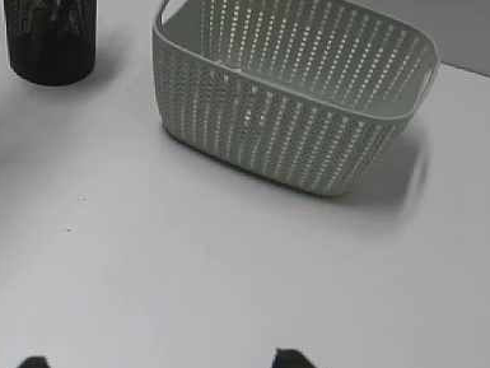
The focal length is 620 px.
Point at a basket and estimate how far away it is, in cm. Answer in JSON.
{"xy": [303, 52], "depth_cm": 55.7}
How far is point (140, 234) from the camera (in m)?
0.453
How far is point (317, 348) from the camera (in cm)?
40.7
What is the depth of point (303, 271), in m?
0.448
